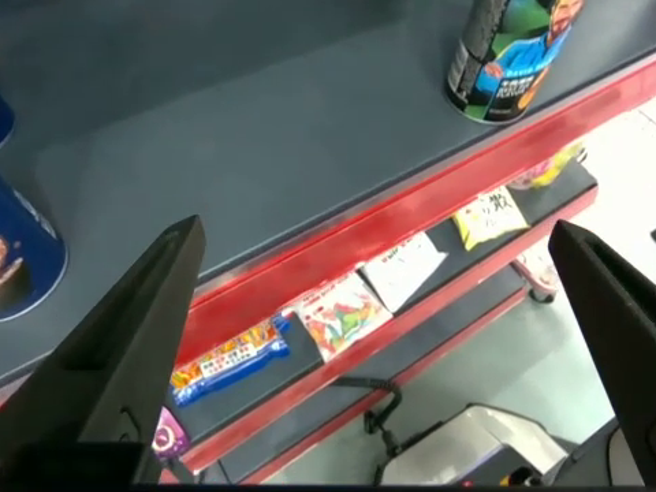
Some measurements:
What depth would a depth sensor at the camera report for the spot at [324, 369] (inches)? Tell me briefly.
I'd say 26 inches.
How far apart, point to point, are the spot at [498, 100] and the spot at [52, 468] (inches)? Tell me briefly.
Approximately 13 inches.
Farther one, the spot at [632, 168] or the spot at [93, 84]? Tell me briefly.
Looks like the spot at [632, 168].
Tell me how far into the scene the spot at [332, 115] sits, measured from the camera. (Unit: inches) Tell me briefly.
It's about 13 inches away.
Give me the range from the camera to the spot at [498, 100]. (Unit: inches) Tell me briefly.
Around 12 inches.
From the viewpoint of this shot, is the spot at [52, 468] under 1 inch away?
Nope
Tell me if the spot at [559, 209] is nearer to the camera than 14 inches.
Nope
